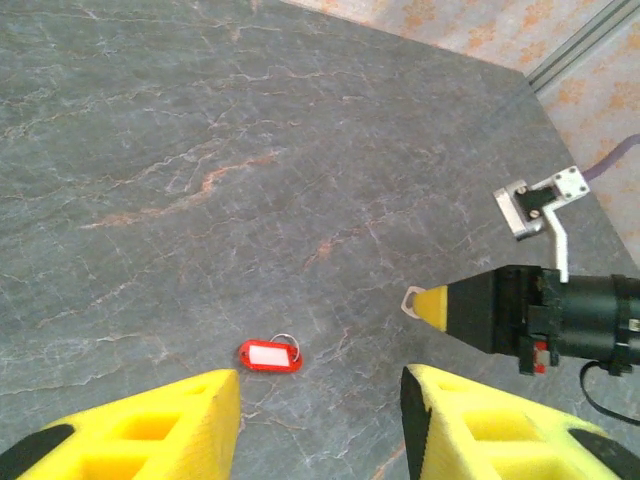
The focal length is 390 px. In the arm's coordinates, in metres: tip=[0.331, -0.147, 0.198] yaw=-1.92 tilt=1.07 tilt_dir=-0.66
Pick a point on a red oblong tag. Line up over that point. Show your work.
Red oblong tag: pixel (261, 355)
Where the gripper would land: (175, 438)
Gap right in the picture ≈ 0.047 m
Gap up in the picture ≈ 0.054 m
Picture right, in the arm's axes = (cos(yaw), sin(yaw)) = (cos(-1.92), sin(-1.92)) = (-0.342, -0.940)
Picture up, in the arm's axes = (-sin(yaw), cos(yaw)) = (0.940, -0.342)
Move = gap right × picture right + gap up × picture up = 0.047 × (-0.342, -0.940) + 0.054 × (0.940, -0.342) = (0.035, -0.063) m
Goal = tip + move = (0.331, -0.147) + (0.035, -0.063) = (0.366, -0.210) m
Length of the move = √(0.035² + (-0.063)²) = 0.072 m
Lined up before the move (within 0.02 m)? 0.072 ≥ 0.02, so no
